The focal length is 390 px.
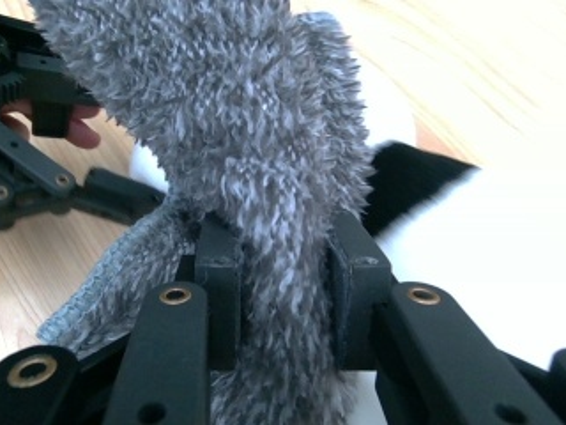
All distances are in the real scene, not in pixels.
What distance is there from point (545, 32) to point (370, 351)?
32.3 cm

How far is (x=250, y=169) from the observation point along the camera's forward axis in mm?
88

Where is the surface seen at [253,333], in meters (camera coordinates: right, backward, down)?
(-0.006, -0.082, 0.026)

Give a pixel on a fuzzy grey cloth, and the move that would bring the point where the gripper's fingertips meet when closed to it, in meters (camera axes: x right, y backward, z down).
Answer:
(225, 107), offset (-0.011, 0.025, -0.031)

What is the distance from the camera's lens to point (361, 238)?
85 mm

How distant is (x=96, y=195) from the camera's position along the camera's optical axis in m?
0.153

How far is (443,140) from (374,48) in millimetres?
90

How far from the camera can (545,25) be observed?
0.303 m

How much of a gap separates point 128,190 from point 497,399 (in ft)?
0.479

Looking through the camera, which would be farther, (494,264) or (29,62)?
(494,264)

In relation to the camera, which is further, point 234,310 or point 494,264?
point 494,264

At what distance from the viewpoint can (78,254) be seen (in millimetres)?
238

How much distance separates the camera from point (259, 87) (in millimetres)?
88

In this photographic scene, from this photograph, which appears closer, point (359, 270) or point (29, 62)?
point (359, 270)

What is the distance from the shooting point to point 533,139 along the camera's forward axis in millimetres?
268

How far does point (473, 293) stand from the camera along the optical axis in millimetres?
231

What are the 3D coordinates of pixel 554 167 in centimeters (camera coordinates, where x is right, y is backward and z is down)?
(17.1, -26.0, -2.9)
